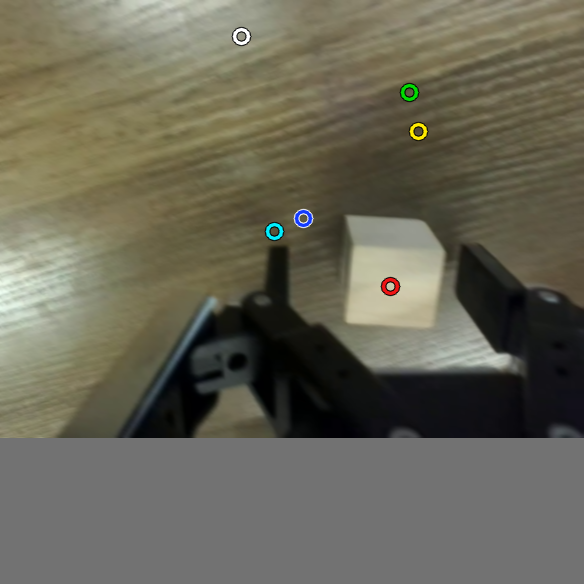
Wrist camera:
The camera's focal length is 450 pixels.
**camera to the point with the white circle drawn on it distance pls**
0.158 m

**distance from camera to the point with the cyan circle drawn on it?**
0.178 m

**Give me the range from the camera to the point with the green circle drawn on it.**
0.160 m

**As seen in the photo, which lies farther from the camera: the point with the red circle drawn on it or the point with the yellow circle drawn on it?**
The point with the yellow circle drawn on it

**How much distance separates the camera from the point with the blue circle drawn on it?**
0.176 m

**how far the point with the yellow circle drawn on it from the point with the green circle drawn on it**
0.015 m

